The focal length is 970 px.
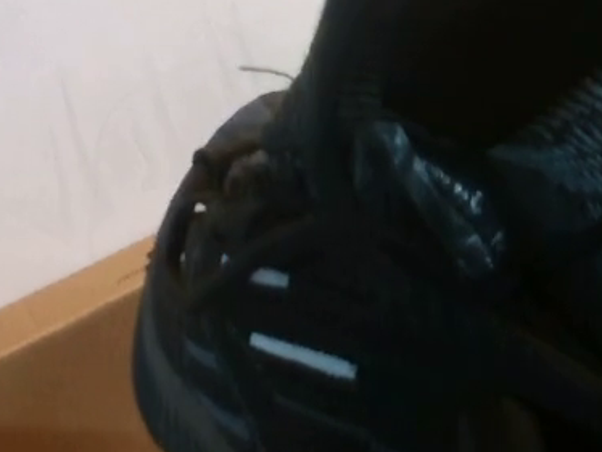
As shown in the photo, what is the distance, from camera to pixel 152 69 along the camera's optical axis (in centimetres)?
56.1

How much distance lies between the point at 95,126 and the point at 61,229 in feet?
0.209

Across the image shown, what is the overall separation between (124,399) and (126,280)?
0.548 feet

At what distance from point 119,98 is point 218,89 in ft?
0.210

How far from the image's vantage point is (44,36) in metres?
0.517

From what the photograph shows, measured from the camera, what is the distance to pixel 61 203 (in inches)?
22.09

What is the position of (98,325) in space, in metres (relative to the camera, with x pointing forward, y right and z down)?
(0.408, -0.084, 0.042)

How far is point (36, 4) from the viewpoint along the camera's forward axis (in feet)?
1.667

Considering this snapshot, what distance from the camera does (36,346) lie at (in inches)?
15.57

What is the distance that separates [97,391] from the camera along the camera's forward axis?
0.418 meters

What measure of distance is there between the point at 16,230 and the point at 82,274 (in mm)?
53

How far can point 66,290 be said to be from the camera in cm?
58.1

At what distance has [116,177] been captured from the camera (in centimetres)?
57.4

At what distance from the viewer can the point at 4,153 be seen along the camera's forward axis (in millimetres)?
530

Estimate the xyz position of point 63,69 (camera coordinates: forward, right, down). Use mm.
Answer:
(530, -127, -83)

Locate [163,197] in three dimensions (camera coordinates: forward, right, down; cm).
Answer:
(59.8, -8.4, -1.8)

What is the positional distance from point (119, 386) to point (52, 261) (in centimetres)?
17.0

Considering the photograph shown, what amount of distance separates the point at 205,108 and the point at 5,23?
0.131 metres
